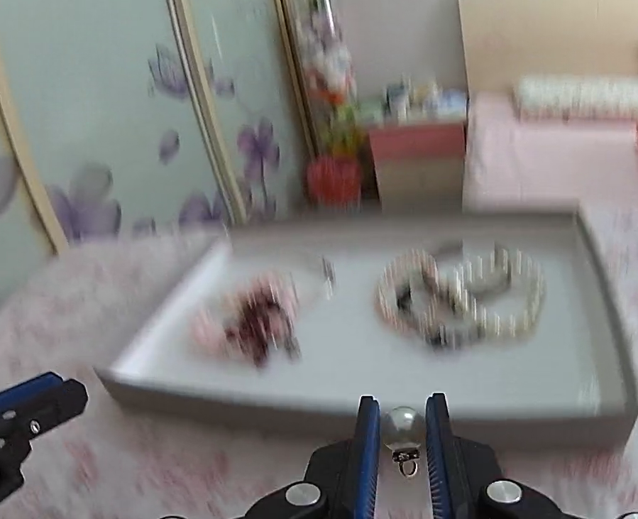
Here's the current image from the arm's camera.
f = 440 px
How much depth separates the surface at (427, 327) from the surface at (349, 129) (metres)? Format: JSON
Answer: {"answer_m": 1.82}
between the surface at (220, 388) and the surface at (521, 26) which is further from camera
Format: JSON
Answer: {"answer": "surface at (521, 26)"}
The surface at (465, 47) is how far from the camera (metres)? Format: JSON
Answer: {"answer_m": 1.84}
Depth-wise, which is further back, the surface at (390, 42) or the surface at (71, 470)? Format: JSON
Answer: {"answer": "surface at (390, 42)"}
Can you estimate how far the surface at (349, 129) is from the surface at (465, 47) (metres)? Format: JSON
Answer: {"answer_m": 0.69}
